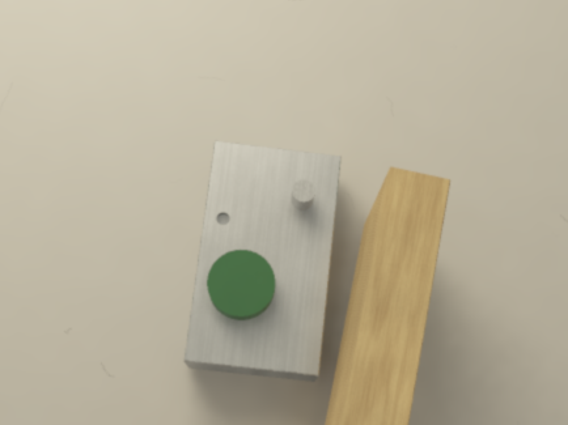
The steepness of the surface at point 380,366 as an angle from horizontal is 0 deg.
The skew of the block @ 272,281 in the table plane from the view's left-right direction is 83 deg.
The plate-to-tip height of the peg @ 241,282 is 1.1 cm.
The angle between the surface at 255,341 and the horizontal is 0 deg.
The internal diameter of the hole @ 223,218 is 0.6 cm.
